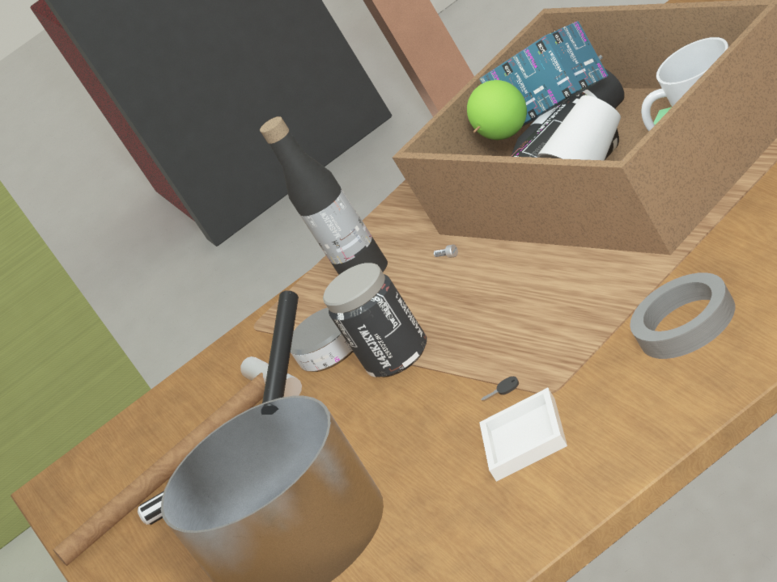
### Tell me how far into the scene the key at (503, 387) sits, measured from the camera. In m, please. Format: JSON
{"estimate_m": 2.28}

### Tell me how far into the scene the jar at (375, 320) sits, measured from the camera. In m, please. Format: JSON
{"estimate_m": 2.39}

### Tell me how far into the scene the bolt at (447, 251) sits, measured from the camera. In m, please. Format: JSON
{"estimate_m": 2.57}

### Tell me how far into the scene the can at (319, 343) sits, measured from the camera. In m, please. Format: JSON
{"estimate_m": 2.50}

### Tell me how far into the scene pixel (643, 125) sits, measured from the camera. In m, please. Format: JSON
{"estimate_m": 2.60}

